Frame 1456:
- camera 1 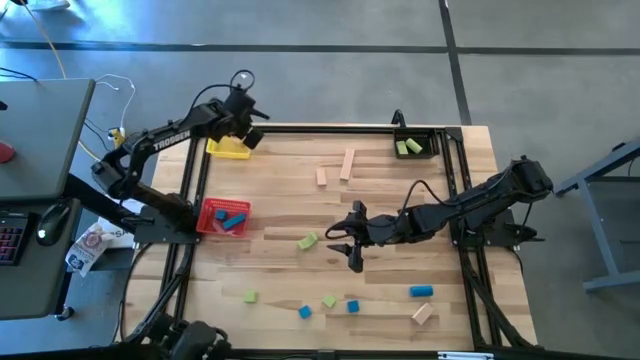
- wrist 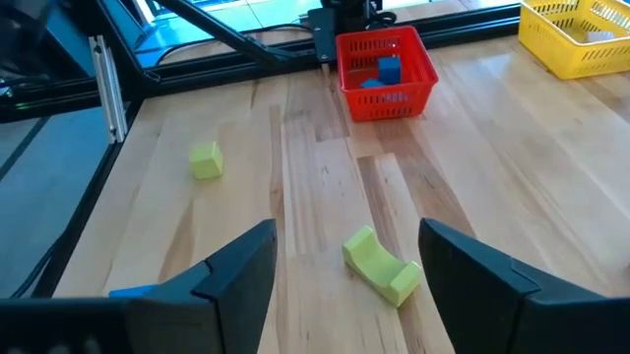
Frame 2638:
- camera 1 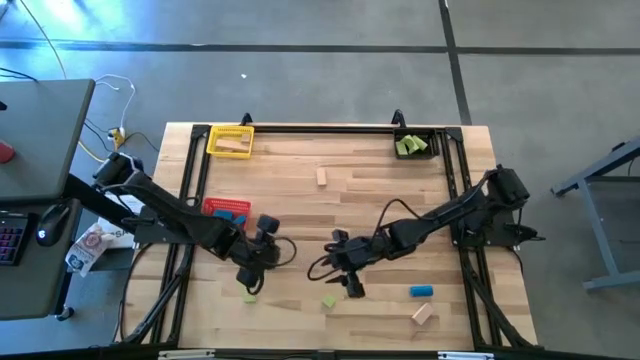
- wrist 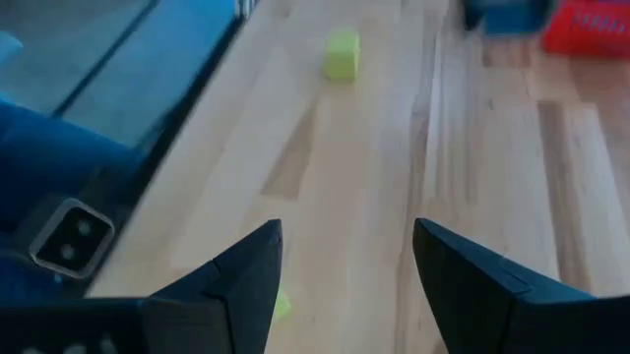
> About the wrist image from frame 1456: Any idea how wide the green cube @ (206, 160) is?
3.8 cm.
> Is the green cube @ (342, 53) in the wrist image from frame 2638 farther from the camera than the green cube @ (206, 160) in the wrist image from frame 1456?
No.
